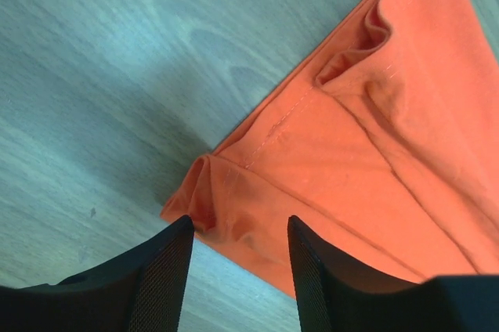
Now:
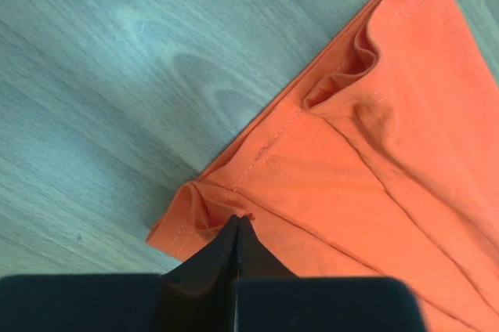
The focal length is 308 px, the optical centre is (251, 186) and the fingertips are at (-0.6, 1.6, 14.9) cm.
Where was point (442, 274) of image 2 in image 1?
[444, 256]
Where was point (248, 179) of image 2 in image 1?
[261, 156]
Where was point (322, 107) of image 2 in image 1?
[334, 84]
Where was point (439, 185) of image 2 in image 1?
[445, 163]
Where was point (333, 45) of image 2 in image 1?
[344, 24]
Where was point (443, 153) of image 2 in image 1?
[449, 132]
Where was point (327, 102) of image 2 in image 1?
[339, 79]
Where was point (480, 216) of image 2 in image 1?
[484, 196]
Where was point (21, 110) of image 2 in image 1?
[39, 81]
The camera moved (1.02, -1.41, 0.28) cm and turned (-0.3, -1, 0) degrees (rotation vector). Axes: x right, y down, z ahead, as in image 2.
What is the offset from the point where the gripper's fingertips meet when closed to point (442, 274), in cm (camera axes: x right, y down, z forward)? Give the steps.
Same point in image 1: (444, 256)
Lens distortion: small
Corrected for the turn = (444, 256) rotated by (0.3, 1, 0) degrees = (451, 255)
Shift in y = 255 − 274 = -19 px
Pixels from centre = 255 − 186 = 69 px
Depth = (focal length × move down − pixels from centre × move ahead) / shift = (308 × (-1.41) − 69 × 0.28) / (-19) = (-434.28 − 19.32) / (-19) = -453.6 / (-19) = 23.9 cm
Right of the camera ≈ 15.1 cm
Down from the camera ≈ 6.9 cm
Offset = (right, down, depth) − fingertips = (15.1, 6.9, 23.9) − (-0.6, 1.6, 14.9) = (15.7, 5.3, 9.0) cm
Between the fingers? no
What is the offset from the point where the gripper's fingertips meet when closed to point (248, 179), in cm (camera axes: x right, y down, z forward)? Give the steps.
Same point in image 1: (261, 156)
Lens distortion: small
Corrected for the turn = (261, 156) rotated by (0.3, 1, 0) degrees = (266, 154)
Shift in y = 154 − 179 = -25 px
Pixels from centre = 154 − 186 = -32 px
Depth = (focal length × move down − pixels from centre × move ahead) / shift = (308 × (-1.41) − (-32) × 0.28) / (-25) = (-434.28 − (-8.96)) / (-25) = -425.32 / (-25) = 17.0 cm
Right of the camera = (x − centre x) × depth / focal length = (248 − 251) × 17.0 / 308 = -0.2 cm
Down from the camera = (y − centre y) × depth / focal length = (179 − 186) × 17.0 / 308 = -0.4 cm
Offset = (right, down, depth) − fingertips = (-0.2, -0.4, 17.0) − (-0.6, 1.6, 14.9) = (0.4, -2.0, 2.1) cm
Between the fingers? no
